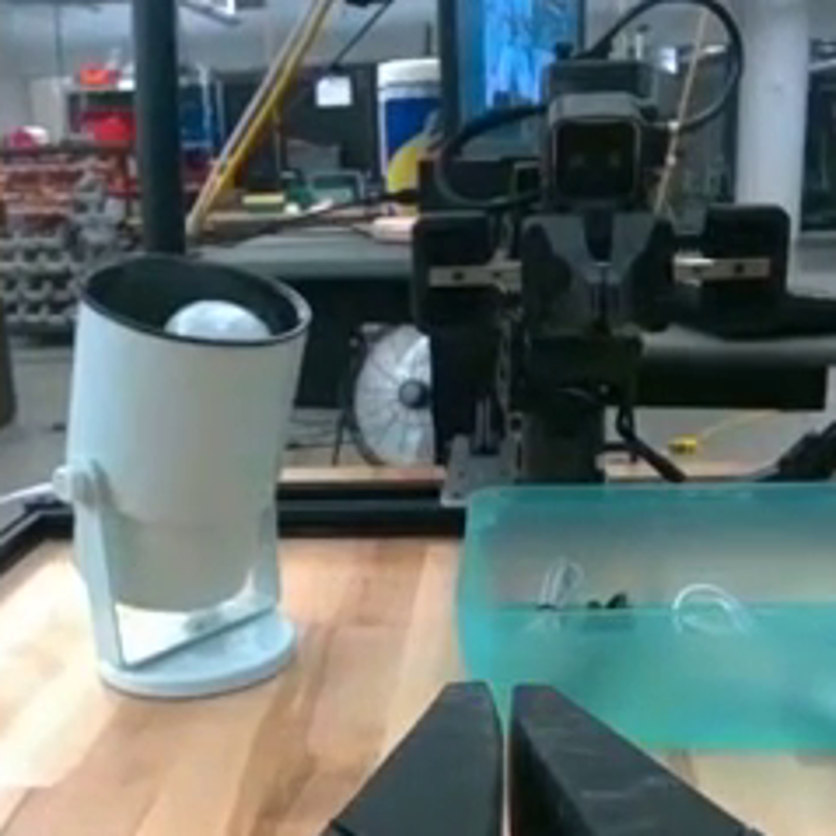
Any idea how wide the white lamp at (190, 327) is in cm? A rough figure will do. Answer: Maybe 12 cm.
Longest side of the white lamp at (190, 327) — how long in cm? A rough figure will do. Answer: I'd say 26 cm.
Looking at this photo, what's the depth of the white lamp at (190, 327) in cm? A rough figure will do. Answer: 64 cm or so.
